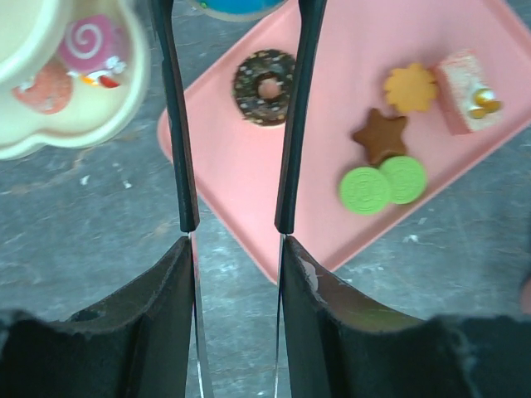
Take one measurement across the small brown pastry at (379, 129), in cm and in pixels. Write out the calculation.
Physical size ≈ 4.7 cm
Endpoints: (379, 111), (379, 164)
Size in pixels = 164 − 111 = 53 px
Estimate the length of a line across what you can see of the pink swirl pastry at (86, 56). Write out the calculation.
Physical size ≈ 6.1 cm
Endpoints: (70, 74), (117, 26)
Size in pixels = √((117 − 70)² + (74 − 26)²) = 67 px
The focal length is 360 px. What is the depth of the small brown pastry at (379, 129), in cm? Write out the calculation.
Depth = focal length × physical size / size in pixels = 360 × 4.7 / 53 = 31.9 cm
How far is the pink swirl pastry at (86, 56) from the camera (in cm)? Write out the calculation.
Depth = focal length × physical size / size in pixels = 360 × 6.1 / 67 = 32.8 cm
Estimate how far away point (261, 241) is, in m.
0.354
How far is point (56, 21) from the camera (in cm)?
22.6
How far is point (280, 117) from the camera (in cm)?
31.1
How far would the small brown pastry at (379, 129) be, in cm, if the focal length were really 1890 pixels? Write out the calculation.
Depth = focal length × physical size / size in pixels = 1890 × 4.7 / 53 = 167.6 cm
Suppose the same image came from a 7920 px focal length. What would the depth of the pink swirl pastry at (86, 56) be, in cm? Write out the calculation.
Depth = focal length × physical size / size in pixels = 7920 × 6.1 / 67 = 721.1 cm
